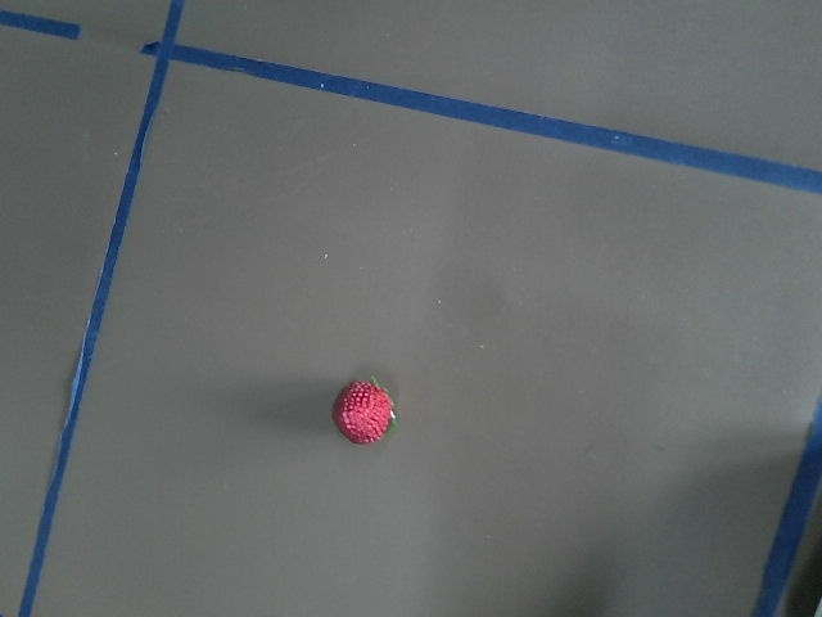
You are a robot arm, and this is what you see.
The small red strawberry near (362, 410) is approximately 3 cm in width.
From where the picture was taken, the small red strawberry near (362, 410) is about 30 cm away.
